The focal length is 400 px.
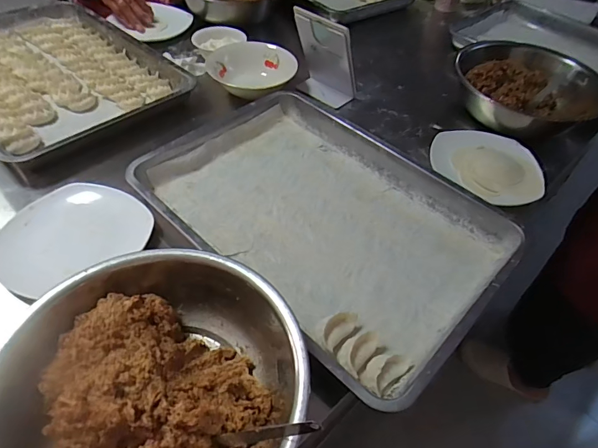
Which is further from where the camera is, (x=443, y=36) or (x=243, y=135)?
(x=443, y=36)

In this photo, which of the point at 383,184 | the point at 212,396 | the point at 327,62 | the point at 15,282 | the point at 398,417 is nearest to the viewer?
the point at 212,396

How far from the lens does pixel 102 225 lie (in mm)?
567

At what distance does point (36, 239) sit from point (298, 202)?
0.353 meters

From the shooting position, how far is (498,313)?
102.6cm

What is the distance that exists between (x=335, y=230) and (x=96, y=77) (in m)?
0.558

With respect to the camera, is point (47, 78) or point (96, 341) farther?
point (47, 78)

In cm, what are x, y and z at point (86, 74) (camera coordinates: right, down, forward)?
(-40.2, -28.4, 78.6)

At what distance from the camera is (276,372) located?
41.3 centimetres

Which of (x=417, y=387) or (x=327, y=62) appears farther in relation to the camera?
(x=327, y=62)

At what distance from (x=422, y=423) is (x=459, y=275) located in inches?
31.37

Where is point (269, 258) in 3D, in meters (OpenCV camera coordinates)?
(-0.040, 0.046, 0.545)

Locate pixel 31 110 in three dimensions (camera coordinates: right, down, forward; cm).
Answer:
(-44.4, -18.8, 68.9)

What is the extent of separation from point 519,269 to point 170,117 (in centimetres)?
87.1

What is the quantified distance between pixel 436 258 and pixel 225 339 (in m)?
0.304

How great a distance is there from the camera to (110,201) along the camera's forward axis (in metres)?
0.577

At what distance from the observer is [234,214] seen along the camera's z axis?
595 millimetres

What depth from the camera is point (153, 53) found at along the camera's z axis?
2.633 feet

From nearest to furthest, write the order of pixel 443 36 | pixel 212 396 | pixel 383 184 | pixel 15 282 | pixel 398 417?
pixel 212 396
pixel 15 282
pixel 383 184
pixel 443 36
pixel 398 417

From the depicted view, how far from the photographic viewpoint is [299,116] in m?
0.732

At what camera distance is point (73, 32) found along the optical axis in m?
0.872

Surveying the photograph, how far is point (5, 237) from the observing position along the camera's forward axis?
0.529 meters

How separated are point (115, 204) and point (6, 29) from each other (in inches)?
22.66
